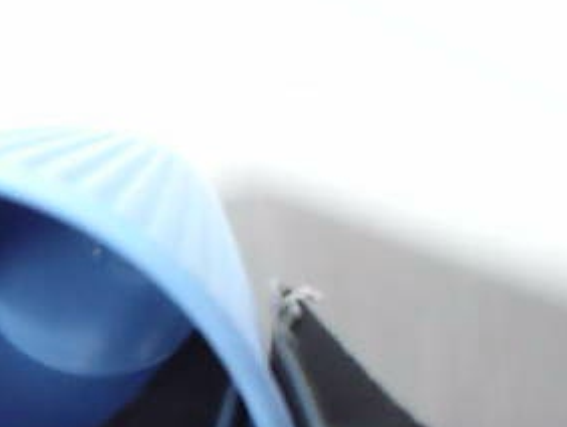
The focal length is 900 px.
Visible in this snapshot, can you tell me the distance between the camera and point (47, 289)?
21.4 centimetres

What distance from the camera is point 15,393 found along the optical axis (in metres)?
0.202

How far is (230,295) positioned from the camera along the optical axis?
0.380ft

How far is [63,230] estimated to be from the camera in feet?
0.691

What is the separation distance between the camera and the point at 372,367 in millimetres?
590

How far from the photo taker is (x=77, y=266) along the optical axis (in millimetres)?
214

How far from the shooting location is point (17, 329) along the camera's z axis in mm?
213

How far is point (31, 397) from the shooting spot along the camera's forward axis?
206 mm
